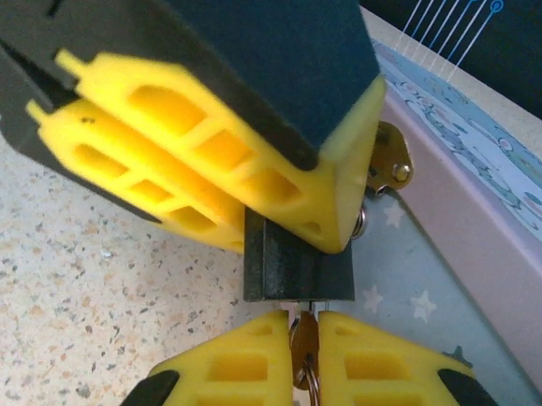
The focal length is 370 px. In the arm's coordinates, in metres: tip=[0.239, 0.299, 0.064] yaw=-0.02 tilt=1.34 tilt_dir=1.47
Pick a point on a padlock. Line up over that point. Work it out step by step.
Padlock: pixel (298, 265)
Going straight down, the gripper lands at: (306, 331)
Error right in the image ≈ -0.009 m
Error up in the image ≈ 0.004 m
Image right, in the arm's axes = (cos(yaw), sin(yaw)) = (cos(-0.02), sin(-0.02)) = (1.000, -0.020)
Image up, in the arm's axes = (-sin(yaw), cos(yaw)) = (0.020, 1.000)
Move = error right × image right + error up × image up = -0.009 × (1.000, -0.020) + 0.004 × (0.020, 1.000) = (-0.009, 0.004) m
Goal = tip + move = (0.239, 0.299) + (-0.009, 0.004) = (0.230, 0.303) m
Length of the move = √((-0.009)² + 0.004²) = 0.010 m
Lined up to begin with (within 0.02 m)? 0.010 < 0.02, so yes
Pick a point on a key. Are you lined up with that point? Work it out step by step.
Key: pixel (304, 339)
Going straight down, the gripper lands at: (306, 331)
Error right in the image ≈ -0.002 m
Error up in the image ≈ -0.004 m
Image right, in the arm's axes = (cos(yaw), sin(yaw)) = (cos(-0.02), sin(-0.02)) = (1.000, -0.020)
Image up, in the arm's axes = (-sin(yaw), cos(yaw)) = (0.020, 1.000)
Move = error right × image right + error up × image up = -0.002 × (1.000, -0.020) + (-0.004) × (0.020, 1.000) = (-0.002, -0.004) m
Goal = tip + move = (0.239, 0.299) + (-0.002, -0.004) = (0.237, 0.295) m
Length of the move = √((-0.002)² + (-0.004)²) = 0.004 m
Lined up (within 0.02 m)? 0.004 < 0.02, so yes
